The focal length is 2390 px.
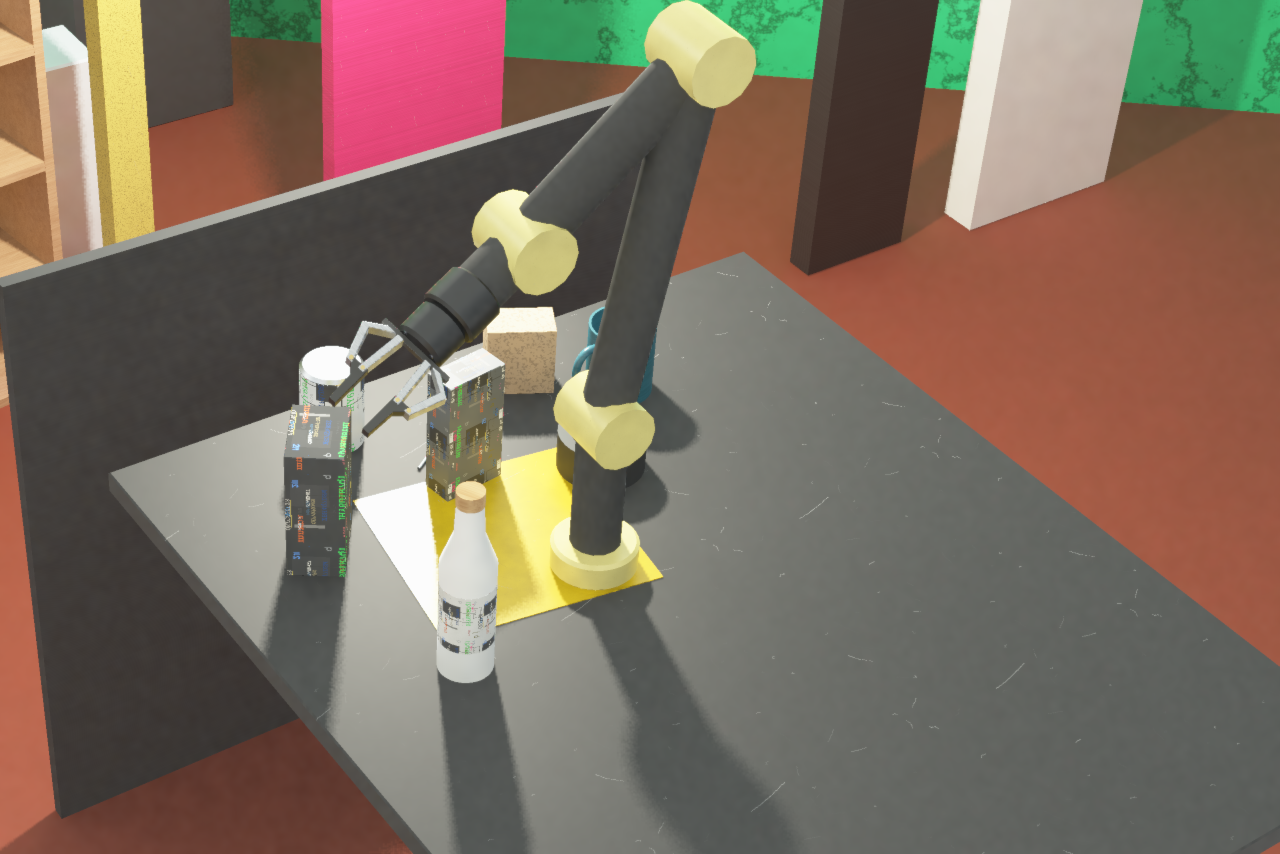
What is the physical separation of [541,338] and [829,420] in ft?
1.185

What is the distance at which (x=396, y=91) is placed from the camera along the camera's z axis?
3865mm

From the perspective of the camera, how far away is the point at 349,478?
2583mm

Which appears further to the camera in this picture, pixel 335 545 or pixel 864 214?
pixel 864 214

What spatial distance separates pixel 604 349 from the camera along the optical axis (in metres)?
2.446

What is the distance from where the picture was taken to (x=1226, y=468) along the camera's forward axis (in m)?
4.134

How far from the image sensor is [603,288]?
11.133 ft

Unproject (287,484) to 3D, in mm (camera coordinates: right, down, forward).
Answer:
(-370, 60, 2507)

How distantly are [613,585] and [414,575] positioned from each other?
0.711 feet

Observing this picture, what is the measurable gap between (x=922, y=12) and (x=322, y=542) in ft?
7.027

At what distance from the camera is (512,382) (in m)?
2.861

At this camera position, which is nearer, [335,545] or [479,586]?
[479,586]

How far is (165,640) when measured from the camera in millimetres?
3241

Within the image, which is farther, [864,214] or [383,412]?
[864,214]

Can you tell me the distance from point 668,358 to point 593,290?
17.90 inches

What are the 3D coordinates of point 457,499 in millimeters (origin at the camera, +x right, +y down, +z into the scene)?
(-180, 71, 2349)

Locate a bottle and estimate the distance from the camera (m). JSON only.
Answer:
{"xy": [467, 592], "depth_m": 2.393}

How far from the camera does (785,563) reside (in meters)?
2.655
